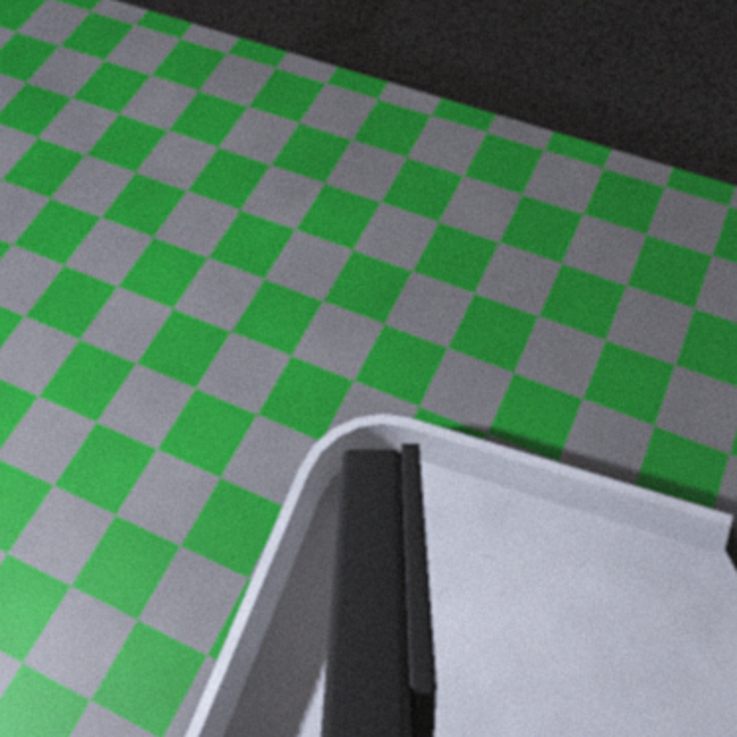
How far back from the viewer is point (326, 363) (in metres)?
0.381

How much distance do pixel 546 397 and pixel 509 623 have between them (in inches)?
4.03

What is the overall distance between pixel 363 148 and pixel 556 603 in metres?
0.257

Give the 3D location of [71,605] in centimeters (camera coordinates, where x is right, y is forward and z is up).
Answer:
(-12.1, 33.9, -9.7)

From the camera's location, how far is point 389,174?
431mm

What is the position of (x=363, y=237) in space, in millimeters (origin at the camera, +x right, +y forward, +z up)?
(-2, 413, 67)

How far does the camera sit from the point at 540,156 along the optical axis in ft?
1.408

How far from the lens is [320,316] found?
39.4 cm

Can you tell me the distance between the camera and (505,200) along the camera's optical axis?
1.370 feet

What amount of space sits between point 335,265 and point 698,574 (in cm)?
21.8

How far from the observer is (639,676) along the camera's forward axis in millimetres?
305

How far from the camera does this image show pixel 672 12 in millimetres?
1387

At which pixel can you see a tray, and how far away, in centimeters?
[546, 708], 30.3 centimeters

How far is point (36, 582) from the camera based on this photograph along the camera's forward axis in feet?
1.130
